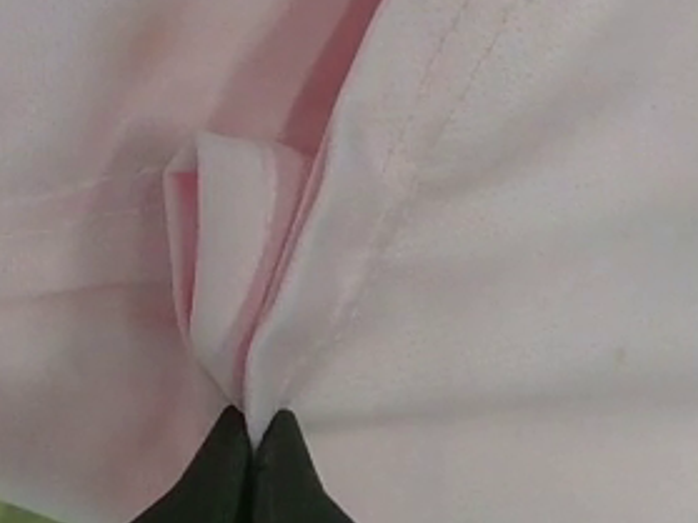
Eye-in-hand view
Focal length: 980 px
farther from camera: the spot at (321, 236) than the spot at (496, 476)? Write 1 for yes and 0 for no.
=> 0
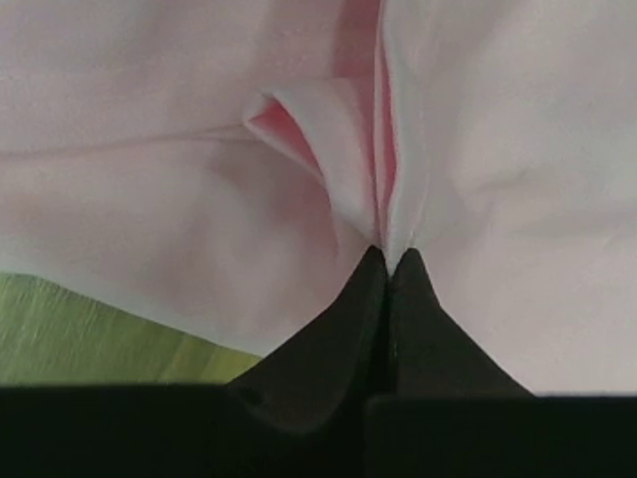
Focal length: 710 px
farther from camera: the spot at (35, 76) than the spot at (565, 230)? Write 1 for yes and 0 for no.
=> 0
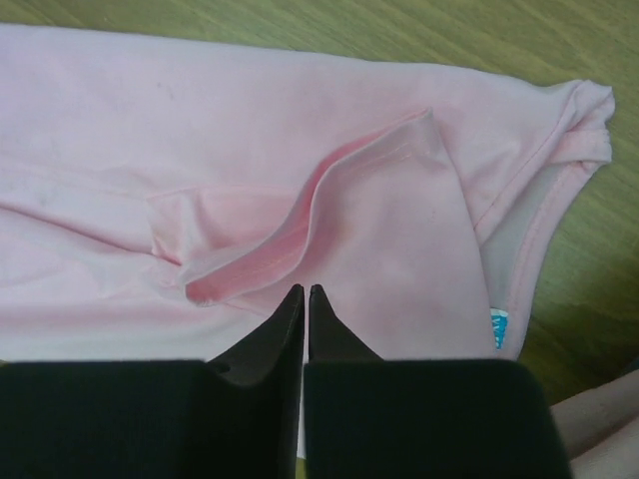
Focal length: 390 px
farther from camera: the spot at (609, 252) than the spot at (127, 114)? Write 1 for yes and 0 for no.
=> 0
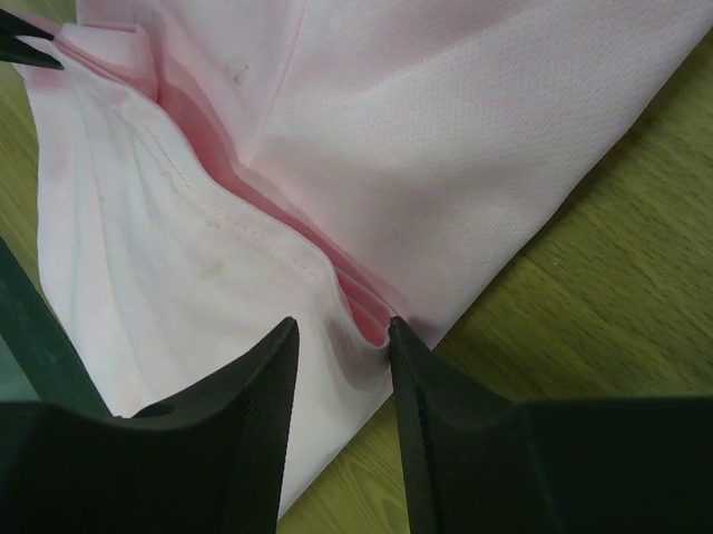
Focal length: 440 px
farther from camera: the spot at (692, 91) than the spot at (332, 101)? Write 1 for yes and 0 for no.
=> 0
